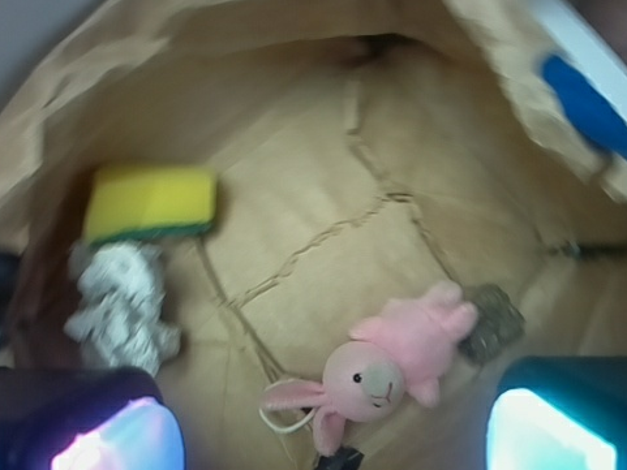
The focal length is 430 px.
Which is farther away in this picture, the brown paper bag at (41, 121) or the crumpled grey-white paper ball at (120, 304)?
crumpled grey-white paper ball
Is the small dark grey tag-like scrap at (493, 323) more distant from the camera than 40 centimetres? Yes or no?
No.
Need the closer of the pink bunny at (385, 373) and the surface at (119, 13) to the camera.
surface at (119, 13)
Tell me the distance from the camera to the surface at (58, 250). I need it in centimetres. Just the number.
20
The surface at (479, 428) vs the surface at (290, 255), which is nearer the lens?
surface at (479, 428)
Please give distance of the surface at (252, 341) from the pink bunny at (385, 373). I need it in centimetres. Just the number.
7
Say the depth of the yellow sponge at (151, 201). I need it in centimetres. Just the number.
19
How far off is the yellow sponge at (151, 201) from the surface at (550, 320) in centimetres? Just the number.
20
